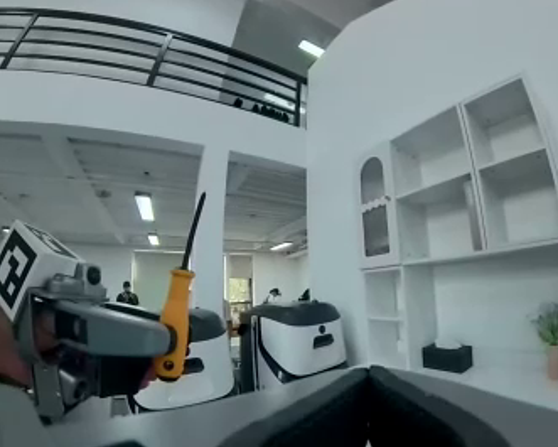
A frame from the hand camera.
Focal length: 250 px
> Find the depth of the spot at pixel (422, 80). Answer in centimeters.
124.9 centimeters.
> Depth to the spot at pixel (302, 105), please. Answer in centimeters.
294.3 centimeters.
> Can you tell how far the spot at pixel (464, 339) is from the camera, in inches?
34.4 inches.
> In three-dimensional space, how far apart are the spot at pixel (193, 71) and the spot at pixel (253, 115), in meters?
0.952 meters.
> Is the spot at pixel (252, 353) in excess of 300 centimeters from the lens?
Nope.
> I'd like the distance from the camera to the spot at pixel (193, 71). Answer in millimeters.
2695 millimeters.
